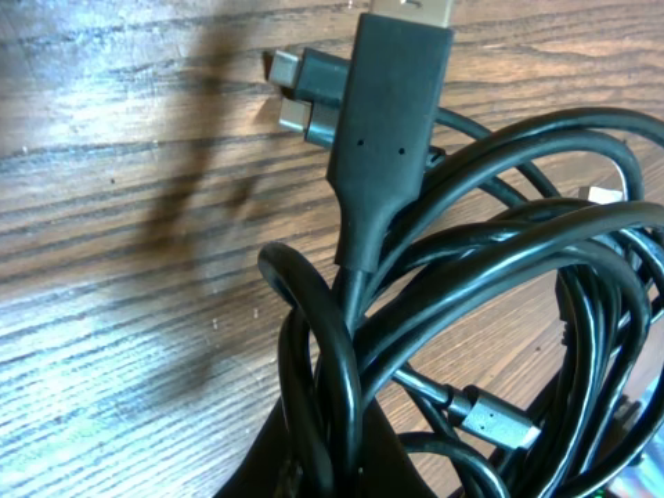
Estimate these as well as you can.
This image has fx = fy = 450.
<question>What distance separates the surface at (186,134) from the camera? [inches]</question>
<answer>4in</answer>
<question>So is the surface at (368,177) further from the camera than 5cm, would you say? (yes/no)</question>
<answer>Yes</answer>
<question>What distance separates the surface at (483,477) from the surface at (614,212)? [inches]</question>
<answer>3in</answer>
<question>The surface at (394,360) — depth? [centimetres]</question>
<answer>8cm</answer>
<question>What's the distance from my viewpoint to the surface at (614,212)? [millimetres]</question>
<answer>92mm</answer>
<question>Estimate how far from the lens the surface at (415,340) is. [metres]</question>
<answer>0.08m</answer>
